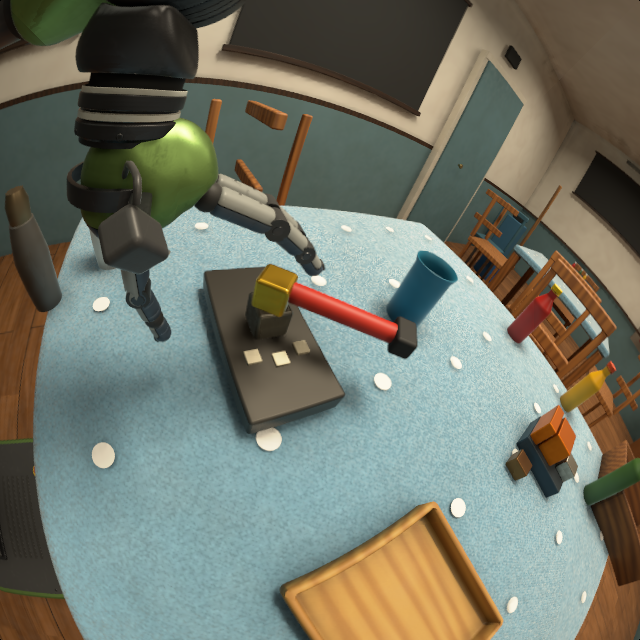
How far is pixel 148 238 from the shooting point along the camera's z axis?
78 millimetres

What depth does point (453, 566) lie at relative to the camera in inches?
7.43

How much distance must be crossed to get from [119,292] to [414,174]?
8.494 feet

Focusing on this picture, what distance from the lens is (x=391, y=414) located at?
323 mm

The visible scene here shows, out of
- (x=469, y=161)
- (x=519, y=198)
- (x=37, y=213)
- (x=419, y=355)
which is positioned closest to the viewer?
(x=419, y=355)

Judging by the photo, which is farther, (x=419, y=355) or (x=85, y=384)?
(x=419, y=355)

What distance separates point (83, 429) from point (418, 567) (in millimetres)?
370

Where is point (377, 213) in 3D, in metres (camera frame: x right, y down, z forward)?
(0.548, -1.015, 2.421)

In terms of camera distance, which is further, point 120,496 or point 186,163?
point 120,496

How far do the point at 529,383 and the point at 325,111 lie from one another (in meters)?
1.871

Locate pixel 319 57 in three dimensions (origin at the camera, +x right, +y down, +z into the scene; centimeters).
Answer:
(-0.3, -157.7, 109.4)

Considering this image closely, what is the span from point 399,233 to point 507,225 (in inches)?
139.64

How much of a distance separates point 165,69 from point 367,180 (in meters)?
2.318

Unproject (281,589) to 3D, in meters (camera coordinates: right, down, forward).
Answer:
(-0.032, 0.227, 0.147)

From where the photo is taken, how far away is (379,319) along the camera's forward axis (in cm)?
27.0

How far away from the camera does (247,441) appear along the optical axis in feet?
0.810

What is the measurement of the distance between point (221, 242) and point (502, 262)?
2516 millimetres

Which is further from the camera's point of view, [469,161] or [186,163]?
[469,161]

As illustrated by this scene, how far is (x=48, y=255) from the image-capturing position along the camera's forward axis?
0.211m

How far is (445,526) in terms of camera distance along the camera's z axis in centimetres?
20.7

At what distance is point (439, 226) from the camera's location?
2.825 metres

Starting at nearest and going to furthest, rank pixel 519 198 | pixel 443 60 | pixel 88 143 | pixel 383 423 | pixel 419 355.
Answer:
1. pixel 88 143
2. pixel 383 423
3. pixel 419 355
4. pixel 443 60
5. pixel 519 198

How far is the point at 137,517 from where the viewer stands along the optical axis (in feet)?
0.512
